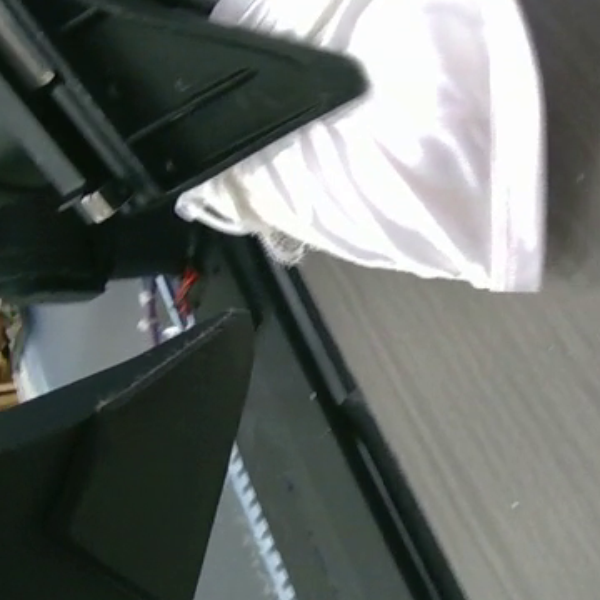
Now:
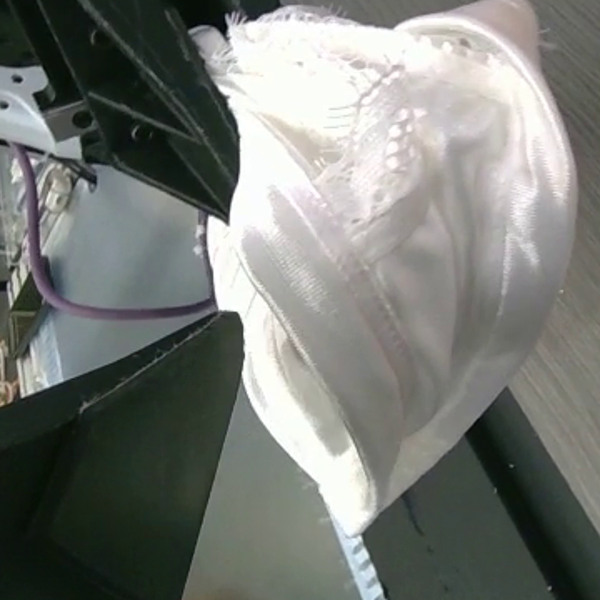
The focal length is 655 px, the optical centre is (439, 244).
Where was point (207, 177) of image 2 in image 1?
moved
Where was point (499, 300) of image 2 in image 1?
moved
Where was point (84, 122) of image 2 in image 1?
moved
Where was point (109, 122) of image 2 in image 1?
moved
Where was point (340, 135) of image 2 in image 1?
moved
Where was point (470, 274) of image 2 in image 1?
moved
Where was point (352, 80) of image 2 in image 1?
moved
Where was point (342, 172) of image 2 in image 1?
moved
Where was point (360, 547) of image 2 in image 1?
out of view
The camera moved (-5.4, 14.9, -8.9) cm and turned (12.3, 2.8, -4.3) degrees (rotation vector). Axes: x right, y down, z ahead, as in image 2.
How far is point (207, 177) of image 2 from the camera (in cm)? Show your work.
Same point in image 1: it moved, so can't triangulate
Estimated depth ≈ 17.7 cm
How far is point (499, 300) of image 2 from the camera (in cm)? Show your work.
Same point in image 1: it moved, so can't triangulate
Estimated depth ≈ 11.5 cm
